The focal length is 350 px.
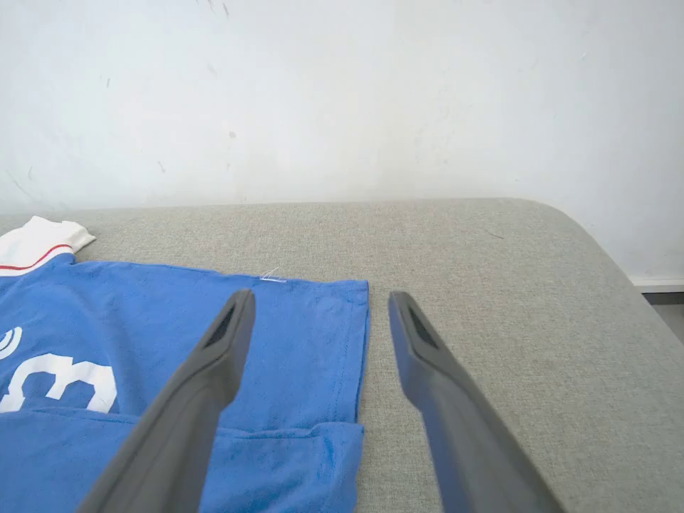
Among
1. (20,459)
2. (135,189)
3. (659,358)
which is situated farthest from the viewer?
(135,189)

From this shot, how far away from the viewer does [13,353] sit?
0.860 ft

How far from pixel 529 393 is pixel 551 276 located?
14.2 centimetres

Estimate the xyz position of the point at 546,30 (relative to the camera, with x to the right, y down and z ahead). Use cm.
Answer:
(25.0, -27.6, 43.0)

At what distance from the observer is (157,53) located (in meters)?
0.43

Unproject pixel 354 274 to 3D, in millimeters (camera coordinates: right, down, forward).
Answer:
(11, 18, 338)

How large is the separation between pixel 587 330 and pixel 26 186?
0.81 m

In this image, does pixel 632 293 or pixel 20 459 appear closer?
pixel 20 459

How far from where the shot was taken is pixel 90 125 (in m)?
0.49

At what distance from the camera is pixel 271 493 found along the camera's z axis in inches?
7.85

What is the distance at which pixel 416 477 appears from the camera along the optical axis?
0.704 feet

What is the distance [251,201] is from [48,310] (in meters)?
0.34

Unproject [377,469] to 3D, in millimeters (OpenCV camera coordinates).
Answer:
(22, 132, 216)

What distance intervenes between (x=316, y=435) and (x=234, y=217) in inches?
11.10

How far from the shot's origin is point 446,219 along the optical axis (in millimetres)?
425

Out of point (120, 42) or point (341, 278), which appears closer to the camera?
point (341, 278)

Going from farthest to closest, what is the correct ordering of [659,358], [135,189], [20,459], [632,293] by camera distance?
[135,189] → [632,293] → [659,358] → [20,459]

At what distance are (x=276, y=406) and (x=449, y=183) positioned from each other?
1.514 ft

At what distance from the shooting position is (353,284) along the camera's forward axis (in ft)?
1.02

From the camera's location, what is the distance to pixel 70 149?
0.52 metres

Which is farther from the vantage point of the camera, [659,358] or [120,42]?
[120,42]

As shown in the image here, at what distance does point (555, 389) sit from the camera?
0.852 feet

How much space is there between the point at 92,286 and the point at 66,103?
32.6cm
